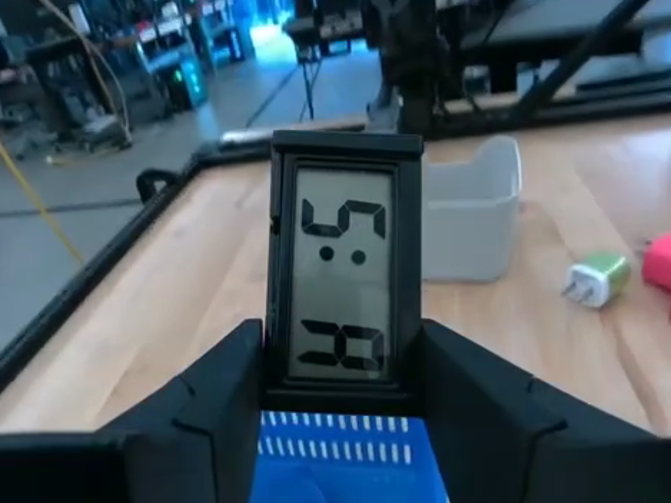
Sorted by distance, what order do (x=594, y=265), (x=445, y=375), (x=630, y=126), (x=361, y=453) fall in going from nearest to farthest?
(x=445, y=375) < (x=361, y=453) < (x=594, y=265) < (x=630, y=126)

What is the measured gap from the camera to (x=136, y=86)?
3801 millimetres

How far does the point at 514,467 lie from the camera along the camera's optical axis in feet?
0.219

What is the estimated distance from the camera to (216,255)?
0.542 m

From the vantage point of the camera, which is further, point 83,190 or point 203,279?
point 83,190

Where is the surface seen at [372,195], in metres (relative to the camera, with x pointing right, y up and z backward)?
(0.008, 0.012, -0.103)

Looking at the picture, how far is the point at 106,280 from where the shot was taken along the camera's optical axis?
536mm

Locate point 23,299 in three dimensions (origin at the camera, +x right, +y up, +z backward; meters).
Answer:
(-1.466, -0.225, -2.038)

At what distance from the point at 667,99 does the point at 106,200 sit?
2.920m

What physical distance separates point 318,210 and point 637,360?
320 millimetres

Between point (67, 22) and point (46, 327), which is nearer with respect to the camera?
point (46, 327)

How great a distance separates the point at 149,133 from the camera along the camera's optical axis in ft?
12.861

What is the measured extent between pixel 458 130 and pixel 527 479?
69.1 centimetres

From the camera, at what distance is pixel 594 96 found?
0.717 m

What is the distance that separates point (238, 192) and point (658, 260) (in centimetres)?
51.3

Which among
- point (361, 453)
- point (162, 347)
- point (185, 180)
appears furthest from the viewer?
point (185, 180)

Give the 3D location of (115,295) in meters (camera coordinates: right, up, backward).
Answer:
(-0.251, -0.050, -0.505)

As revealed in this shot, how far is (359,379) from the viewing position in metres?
0.098

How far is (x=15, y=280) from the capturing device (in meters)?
2.212

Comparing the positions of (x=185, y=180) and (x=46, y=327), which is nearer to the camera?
(x=46, y=327)

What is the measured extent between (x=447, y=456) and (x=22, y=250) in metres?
3.006

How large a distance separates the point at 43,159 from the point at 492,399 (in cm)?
464.3

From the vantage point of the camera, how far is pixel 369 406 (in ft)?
0.314
